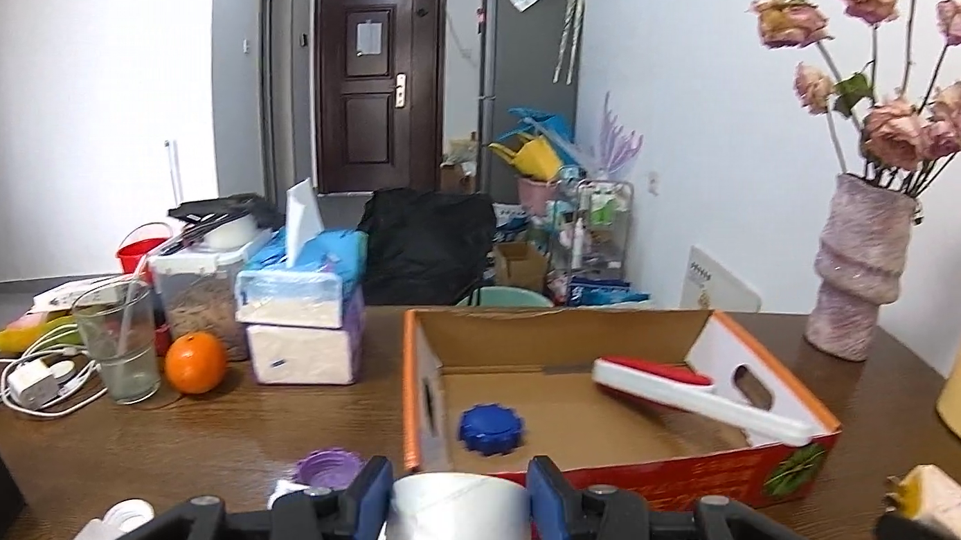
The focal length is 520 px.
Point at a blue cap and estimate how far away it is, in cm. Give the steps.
Pixel: (491, 428)
Edges: (457, 430), (524, 430)
Size in pixels = 524 − 457 = 67 px
Actual size ≈ 5.4 cm
Distance = focal length × actual size ÷ size in pixels = 520 × 5.4 ÷ 67 = 41.9 cm
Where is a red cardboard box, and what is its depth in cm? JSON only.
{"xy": [673, 475], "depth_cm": 31.0}
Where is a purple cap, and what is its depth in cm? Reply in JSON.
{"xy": [327, 469], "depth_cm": 37.1}
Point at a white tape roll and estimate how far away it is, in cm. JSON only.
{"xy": [458, 527], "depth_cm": 12.0}
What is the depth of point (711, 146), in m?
1.398
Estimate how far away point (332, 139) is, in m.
4.465
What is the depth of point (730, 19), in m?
1.152
